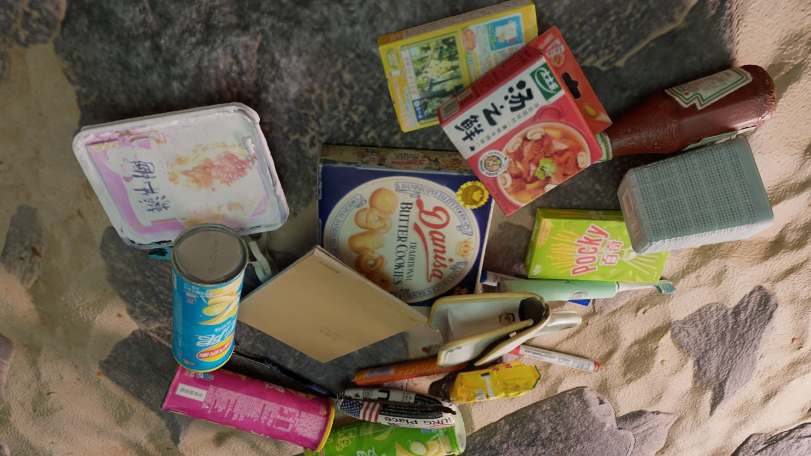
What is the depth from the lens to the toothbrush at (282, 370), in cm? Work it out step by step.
Edges: (234, 348), (332, 398)
Physical size across the line of sight ≈ 14.5 cm
Apparent size = √((332 - 234)² + (398 - 348)²) = 110 px
Focal length ≈ 580 px
Depth = focal length · physical size / apparent size = 580 · 14.5 / 110 = 76.5 cm
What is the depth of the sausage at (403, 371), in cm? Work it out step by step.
Edges: (353, 381), (465, 362)
Physical size across the line of sight ≈ 15.1 cm
Apparent size = √((465 - 353)² + (381 - 362)²) = 114 px
Depth = focal length · physical size / apparent size = 580 · 15.1 / 114 = 76.8 cm
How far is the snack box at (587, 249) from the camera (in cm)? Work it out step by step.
Edges: (527, 247), (669, 252)
Physical size across the line of sight ≈ 16.1 cm
Apparent size = √((669 - 527)² + (252 - 247)²) = 142 px
Depth = focal length · physical size / apparent size = 580 · 16.1 / 142 = 65.8 cm
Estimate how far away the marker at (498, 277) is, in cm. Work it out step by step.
Edges: (480, 276), (591, 300)
Physical size across the line of sight ≈ 13.7 cm
Apparent size = √((591 - 480)² + (300 - 276)²) = 114 px
Depth = focal length · physical size / apparent size = 580 · 13.7 / 114 = 69.7 cm
